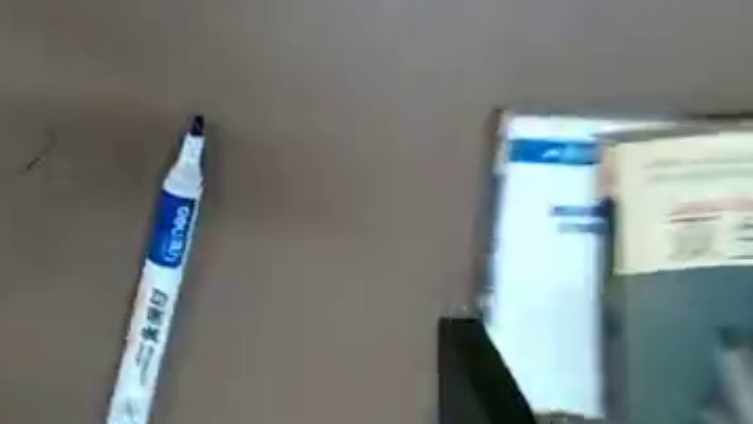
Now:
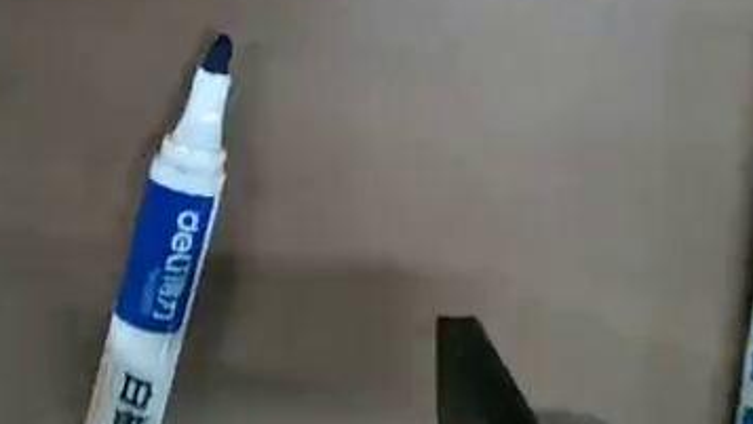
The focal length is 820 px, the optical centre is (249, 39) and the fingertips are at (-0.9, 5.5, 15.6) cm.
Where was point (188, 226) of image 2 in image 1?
[183, 214]
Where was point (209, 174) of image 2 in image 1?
[194, 187]
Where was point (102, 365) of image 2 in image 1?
[140, 285]
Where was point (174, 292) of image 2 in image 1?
[176, 247]
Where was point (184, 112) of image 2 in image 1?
[179, 159]
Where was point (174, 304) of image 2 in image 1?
[176, 253]
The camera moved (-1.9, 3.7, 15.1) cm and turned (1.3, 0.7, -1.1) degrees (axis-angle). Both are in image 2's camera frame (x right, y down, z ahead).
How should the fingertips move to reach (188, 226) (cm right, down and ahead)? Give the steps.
In image 1: (183, 214)
Lens distortion: small, but the point shifts too little to triangulate reliably
Estimated depth ≈ 15.5 cm
Right of the camera = (x − centre x) × depth ÷ focal length = (188 − 249) × 15.5 ÷ 820 = -1.2 cm
Down from the camera = (y − centre y) × depth ÷ focal length = (226 − 39) × 15.5 ÷ 820 = 3.5 cm
Offset = (right, down, depth) − fingertips = (-1.2, 3.5, 15.5) − (-0.9, 5.5, 15.6) = (-0.3, -2.0, -0.1) cm
Is that point where the fingertips would close? no
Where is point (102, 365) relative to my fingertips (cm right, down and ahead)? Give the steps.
In image 1: (140, 285)
Lens distortion: small
With the camera's turn undone = (140, 285) rotated by (-1.3, -0.7, 1.1) degrees = (124, 304)
Parallax in y = 304 − 365 = -61 px
Pixels from centre = 304 − 39 = 265 px
Depth = (focal length × move down − pixels from centre × move ahead) ÷ parallax = (820 × 3.7 − 265 × 15.1) ÷ (-61) = (3034 − 4001.5) ÷ (-61) = -967.5 ÷ (-61) = 15.9 cm
Right of the camera = (x − centre x) × depth ÷ focal length = (102 − 249) × 15.9 ÷ 820 = -2.9 cm
Down from the camera = (y − centre y) × depth ÷ focal length = (365 − 39) × 15.9 ÷ 820 = 6.3 cm
Offset = (right, down, depth) − fingertips = (-2.9, 6.3, 15.9) − (-0.9, 5.5, 15.6) = (-2.0, 0.8, 0.3) cm
Is that point where the fingertips would close? maybe
